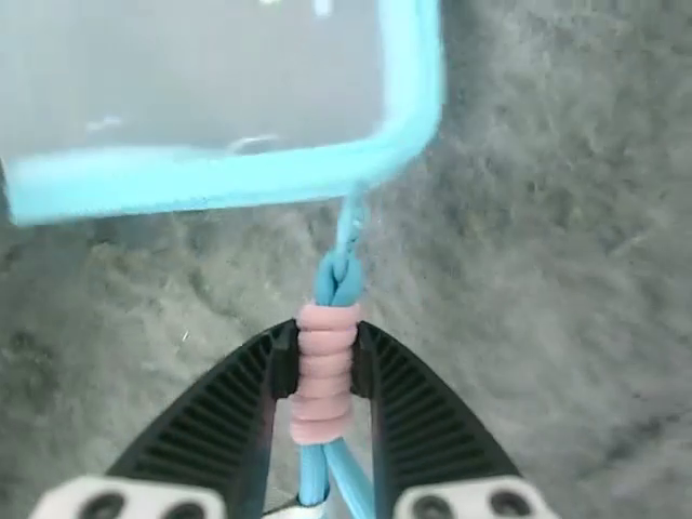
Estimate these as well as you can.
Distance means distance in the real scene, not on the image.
**Can you estimate how far the point at (335, 400) is from the point at (203, 306)? Round it.**
Approximately 9 cm.

**How far back from the lens is the point at (335, 400)? Round it.**
The camera is 13 cm from the point at (335, 400).

**Not the pixel distance, the real one: how far is the point at (532, 67) from the point at (31, 427)? Round it.**
I get 24 cm.

**whats closer to the camera the point at (532, 67) or the point at (31, 427)**
The point at (532, 67) is closer to the camera.

**need distance the point at (212, 222) to the point at (102, 228)
Round it.**
Straight line: 4 cm.

**Could you estimate how far the point at (212, 222) is from the camera? Round it.**
Looks like 18 cm.

